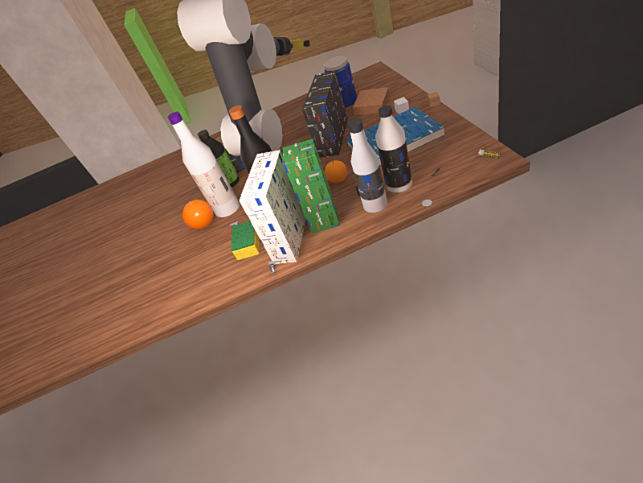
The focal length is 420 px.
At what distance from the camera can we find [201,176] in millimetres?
1071

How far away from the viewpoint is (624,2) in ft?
5.471

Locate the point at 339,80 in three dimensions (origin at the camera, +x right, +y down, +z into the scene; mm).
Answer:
(58, -520, 1342)

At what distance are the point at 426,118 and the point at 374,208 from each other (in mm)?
371

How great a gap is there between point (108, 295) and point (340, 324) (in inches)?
34.62

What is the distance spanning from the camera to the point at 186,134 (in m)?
1.015

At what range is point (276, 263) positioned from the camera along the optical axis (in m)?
0.978

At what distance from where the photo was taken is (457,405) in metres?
1.323

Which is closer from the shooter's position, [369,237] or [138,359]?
[369,237]

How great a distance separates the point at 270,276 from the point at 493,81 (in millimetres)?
2286

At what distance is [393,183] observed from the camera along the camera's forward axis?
1020 mm

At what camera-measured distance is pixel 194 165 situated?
41.22 inches

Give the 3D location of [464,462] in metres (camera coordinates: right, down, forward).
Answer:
(0.417, 0.641, 1.208)

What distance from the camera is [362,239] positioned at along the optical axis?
960mm

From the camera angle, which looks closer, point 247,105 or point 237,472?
point 247,105

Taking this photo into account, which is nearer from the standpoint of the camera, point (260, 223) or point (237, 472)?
point (260, 223)

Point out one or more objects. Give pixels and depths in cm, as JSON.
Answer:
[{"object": "sponge", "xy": [244, 241], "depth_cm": 100.8}, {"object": "bottle", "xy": [393, 152], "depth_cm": 95.3}, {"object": "box", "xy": [274, 208], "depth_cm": 86.7}]

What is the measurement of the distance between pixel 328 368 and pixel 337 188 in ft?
2.440
